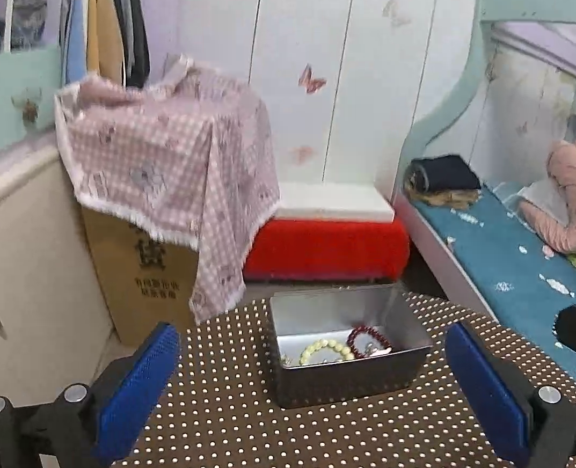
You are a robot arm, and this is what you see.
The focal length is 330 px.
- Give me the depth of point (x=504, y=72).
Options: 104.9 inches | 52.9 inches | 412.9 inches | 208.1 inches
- 52.9 inches
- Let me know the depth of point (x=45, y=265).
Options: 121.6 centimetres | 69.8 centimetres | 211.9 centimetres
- 69.8 centimetres
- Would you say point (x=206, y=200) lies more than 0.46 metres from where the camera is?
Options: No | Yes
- Yes
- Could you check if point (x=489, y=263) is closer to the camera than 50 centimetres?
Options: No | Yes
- No
